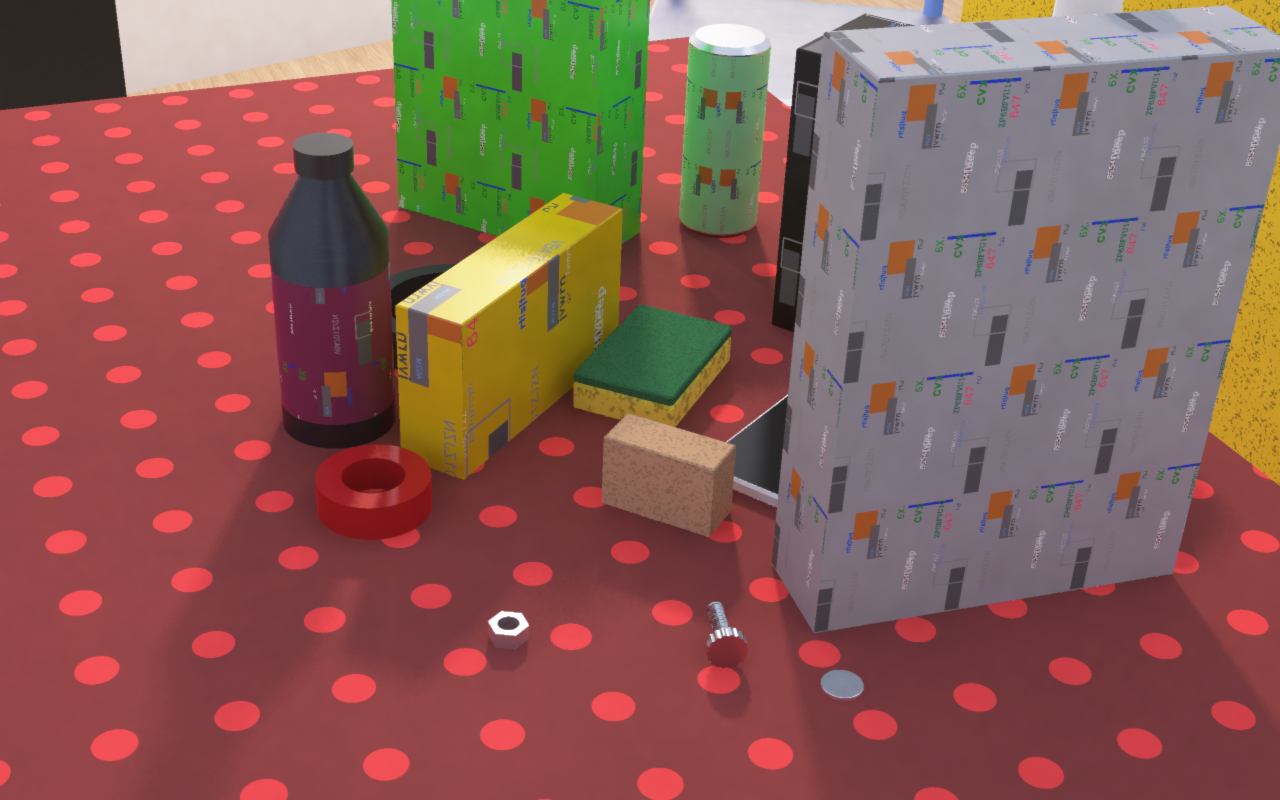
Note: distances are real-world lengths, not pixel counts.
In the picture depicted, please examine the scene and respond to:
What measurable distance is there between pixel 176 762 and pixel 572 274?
13.91 inches

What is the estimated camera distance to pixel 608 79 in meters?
1.060

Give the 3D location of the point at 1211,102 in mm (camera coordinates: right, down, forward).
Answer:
(237, -123, 710)

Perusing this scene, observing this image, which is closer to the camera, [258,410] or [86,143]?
[258,410]

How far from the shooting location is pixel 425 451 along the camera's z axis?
2.952 ft

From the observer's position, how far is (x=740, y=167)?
44.47 inches

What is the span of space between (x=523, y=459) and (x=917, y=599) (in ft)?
0.755

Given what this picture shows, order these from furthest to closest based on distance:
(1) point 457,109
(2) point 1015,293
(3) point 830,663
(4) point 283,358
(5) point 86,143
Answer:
(5) point 86,143 > (1) point 457,109 > (4) point 283,358 > (3) point 830,663 > (2) point 1015,293

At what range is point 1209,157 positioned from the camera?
2.375 feet

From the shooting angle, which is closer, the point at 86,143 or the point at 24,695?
the point at 24,695

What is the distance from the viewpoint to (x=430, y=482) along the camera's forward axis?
2.831ft

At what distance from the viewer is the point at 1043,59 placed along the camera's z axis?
684 mm

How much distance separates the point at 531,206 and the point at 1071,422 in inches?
17.89

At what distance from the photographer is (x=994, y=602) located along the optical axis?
82.3cm

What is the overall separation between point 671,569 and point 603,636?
0.062 metres

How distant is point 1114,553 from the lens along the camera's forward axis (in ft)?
2.722

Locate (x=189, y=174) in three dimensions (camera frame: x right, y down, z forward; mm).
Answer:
(-319, -159, 1213)
